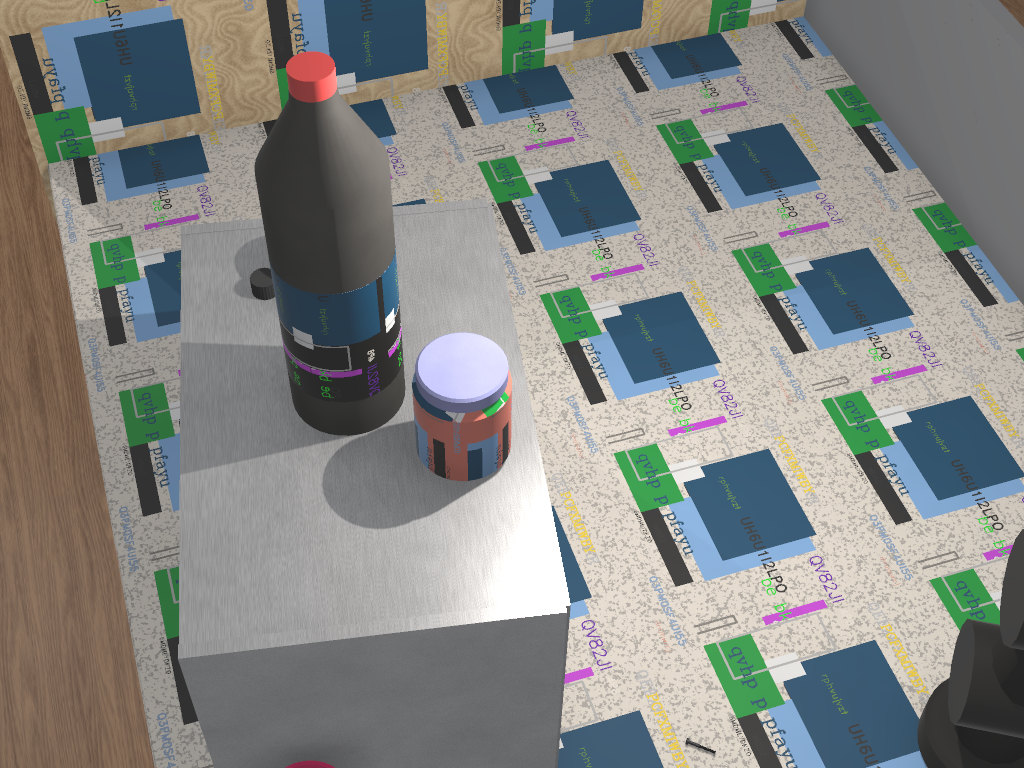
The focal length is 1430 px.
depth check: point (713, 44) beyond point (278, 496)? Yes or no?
Yes.
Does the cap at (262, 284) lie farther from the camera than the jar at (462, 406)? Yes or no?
Yes.
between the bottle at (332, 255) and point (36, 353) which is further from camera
point (36, 353)
